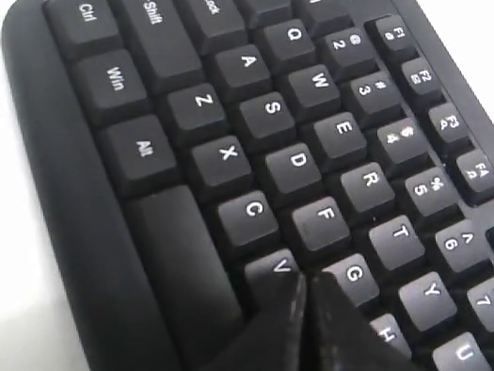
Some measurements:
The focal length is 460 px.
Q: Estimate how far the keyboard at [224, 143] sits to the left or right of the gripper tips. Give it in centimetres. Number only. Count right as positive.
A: -2.4
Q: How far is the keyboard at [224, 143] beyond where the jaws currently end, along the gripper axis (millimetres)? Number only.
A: 36
